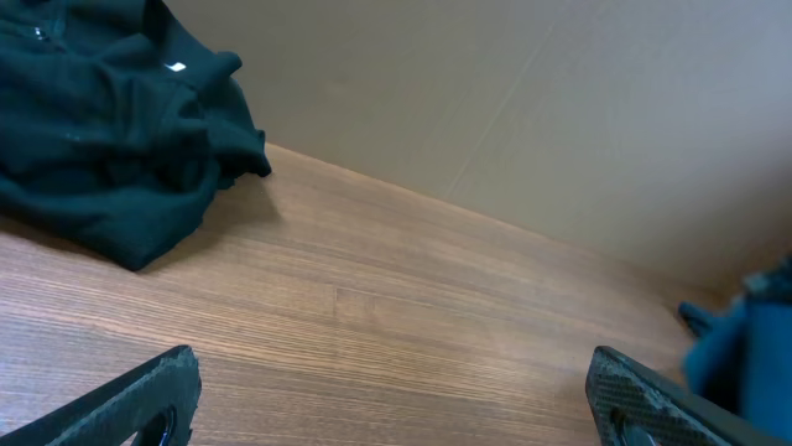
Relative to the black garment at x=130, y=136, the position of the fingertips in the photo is lower.
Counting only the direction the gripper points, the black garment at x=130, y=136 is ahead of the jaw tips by 0.23 m.
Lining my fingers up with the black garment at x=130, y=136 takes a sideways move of 0.20 m left.
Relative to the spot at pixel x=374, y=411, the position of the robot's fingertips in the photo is higher.
